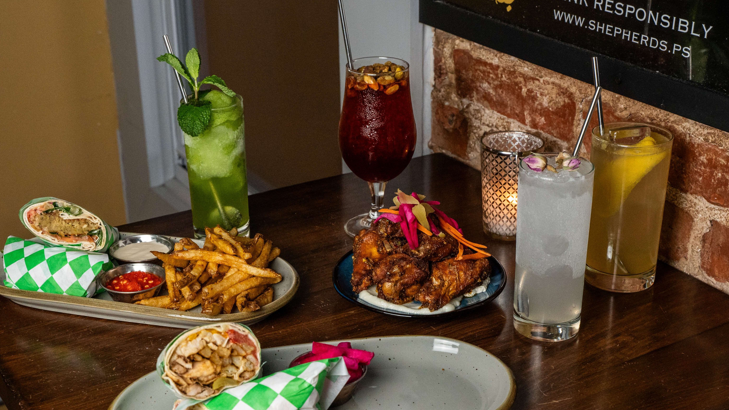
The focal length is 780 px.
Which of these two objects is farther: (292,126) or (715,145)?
(292,126)

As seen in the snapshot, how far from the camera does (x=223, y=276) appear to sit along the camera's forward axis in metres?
1.07

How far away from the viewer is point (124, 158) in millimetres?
2788

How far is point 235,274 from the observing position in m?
1.05

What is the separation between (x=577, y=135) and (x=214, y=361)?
732 mm

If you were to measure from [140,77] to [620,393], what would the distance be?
6.67ft

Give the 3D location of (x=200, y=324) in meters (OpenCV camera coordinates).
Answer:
(-0.22, 0.16, 1.03)

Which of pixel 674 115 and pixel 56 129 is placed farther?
pixel 56 129

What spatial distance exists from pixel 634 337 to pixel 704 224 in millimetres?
248

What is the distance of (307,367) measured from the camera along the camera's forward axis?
0.78 metres

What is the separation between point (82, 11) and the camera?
259cm

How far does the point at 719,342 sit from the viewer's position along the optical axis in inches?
38.8

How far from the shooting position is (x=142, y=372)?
3.05 ft

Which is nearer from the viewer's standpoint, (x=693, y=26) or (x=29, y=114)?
(x=693, y=26)

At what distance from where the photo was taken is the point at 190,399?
0.77m

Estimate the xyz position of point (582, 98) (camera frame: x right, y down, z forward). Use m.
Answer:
(0.36, -0.17, 1.28)

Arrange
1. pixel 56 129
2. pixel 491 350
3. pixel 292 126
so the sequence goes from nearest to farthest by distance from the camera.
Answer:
pixel 491 350 → pixel 292 126 → pixel 56 129

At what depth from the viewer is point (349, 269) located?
44.7 inches

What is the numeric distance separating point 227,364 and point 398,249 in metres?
0.36

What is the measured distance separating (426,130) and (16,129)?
1555 mm

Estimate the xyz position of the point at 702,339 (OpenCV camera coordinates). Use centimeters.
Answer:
(43, 17, 99)

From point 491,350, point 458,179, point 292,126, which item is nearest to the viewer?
point 491,350

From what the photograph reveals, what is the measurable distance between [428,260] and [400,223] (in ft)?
0.21
